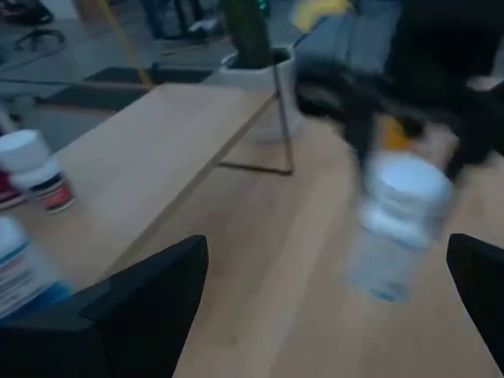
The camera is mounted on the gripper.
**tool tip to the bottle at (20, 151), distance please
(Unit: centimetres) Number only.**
27.5

